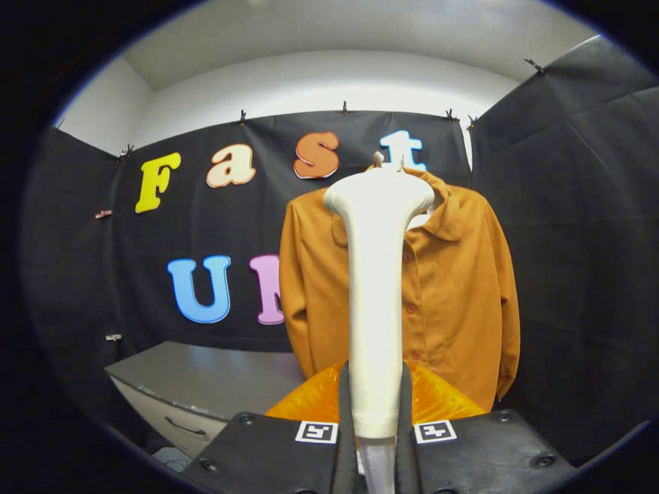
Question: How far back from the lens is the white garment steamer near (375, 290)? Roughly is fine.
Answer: 0.13 metres

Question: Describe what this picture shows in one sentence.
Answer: A gripper holds up a long white object in front of a hanging orange-brown shirt, with colorful letters on black fabric behind it and a gray cabinet to the left.

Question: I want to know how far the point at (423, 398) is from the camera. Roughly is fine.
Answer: 0.08 metres

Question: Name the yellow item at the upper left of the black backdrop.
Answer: A letter F

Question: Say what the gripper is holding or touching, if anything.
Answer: The gripper is holding a long white object with a flared top, which looks like a handheld garment steamer.

